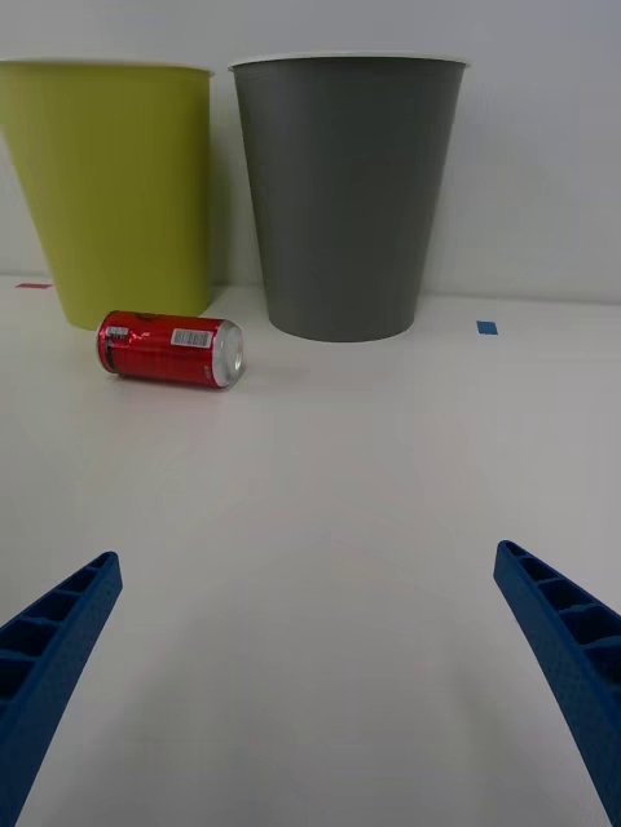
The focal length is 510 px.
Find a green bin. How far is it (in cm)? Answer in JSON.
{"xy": [118, 194], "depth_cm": 43.9}
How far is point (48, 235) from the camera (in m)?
0.47
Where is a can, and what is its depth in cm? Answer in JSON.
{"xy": [171, 348], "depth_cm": 38.0}
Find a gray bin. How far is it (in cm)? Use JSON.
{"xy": [347, 194], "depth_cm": 41.3}
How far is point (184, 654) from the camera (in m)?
0.20
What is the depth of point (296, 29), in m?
0.50
